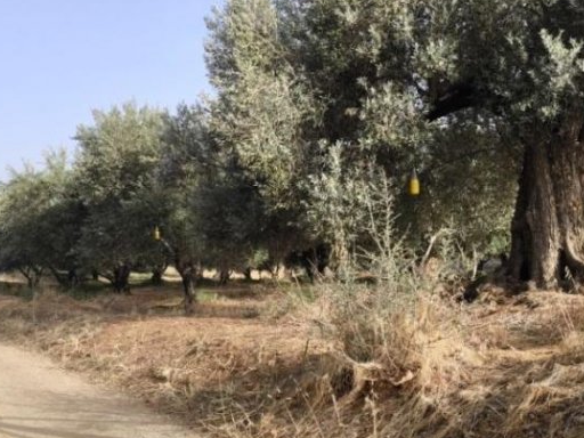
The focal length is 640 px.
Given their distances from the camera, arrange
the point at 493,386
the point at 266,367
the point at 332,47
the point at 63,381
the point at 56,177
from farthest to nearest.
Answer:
the point at 56,177 > the point at 332,47 > the point at 63,381 > the point at 266,367 > the point at 493,386

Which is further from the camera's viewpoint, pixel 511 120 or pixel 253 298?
pixel 253 298

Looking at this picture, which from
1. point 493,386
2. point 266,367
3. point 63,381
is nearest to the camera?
point 493,386

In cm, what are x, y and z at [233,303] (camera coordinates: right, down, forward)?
(-164, 237, 1775)

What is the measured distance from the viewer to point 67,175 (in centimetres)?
2827

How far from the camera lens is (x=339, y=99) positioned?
10.9 m

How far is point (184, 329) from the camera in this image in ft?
35.2

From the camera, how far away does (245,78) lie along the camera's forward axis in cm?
1026

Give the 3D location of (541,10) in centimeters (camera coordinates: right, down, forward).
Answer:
(370, -308, 983)

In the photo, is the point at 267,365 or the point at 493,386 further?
the point at 267,365

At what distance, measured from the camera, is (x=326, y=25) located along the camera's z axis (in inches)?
421

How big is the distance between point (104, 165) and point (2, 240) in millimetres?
15359

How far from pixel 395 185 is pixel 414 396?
224 inches

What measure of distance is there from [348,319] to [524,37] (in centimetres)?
583

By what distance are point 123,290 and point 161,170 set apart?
1599cm

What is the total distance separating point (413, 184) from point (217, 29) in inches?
183

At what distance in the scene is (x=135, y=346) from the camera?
10136 mm

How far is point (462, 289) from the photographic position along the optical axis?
6.64m

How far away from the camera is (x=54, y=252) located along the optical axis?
1149 inches

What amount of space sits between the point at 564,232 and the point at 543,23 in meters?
3.23

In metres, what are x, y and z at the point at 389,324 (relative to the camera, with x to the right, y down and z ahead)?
(0.88, 0.96, 5.81)

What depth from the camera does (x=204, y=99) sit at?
37.1ft

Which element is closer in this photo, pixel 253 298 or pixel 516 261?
pixel 516 261
